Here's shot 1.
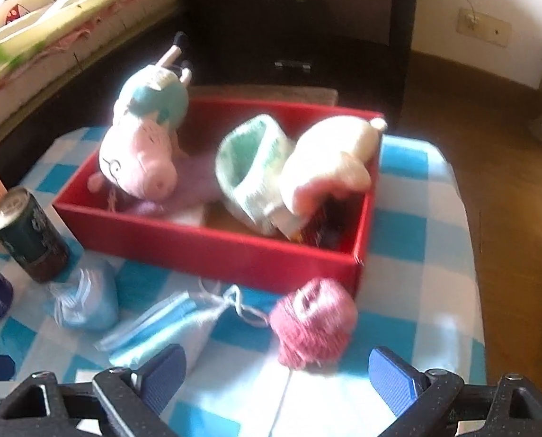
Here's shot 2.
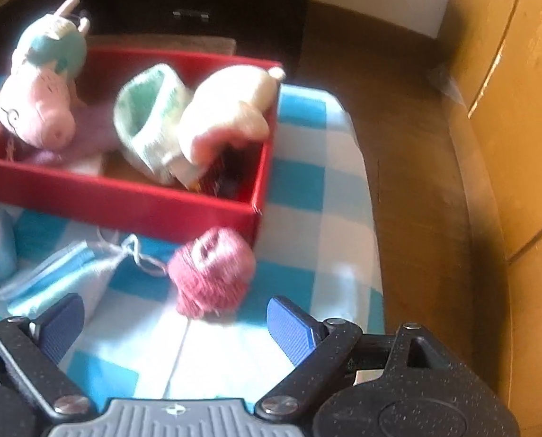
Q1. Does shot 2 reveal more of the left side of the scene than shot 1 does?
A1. No.

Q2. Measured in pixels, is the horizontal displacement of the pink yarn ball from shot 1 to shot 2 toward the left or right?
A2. Left.

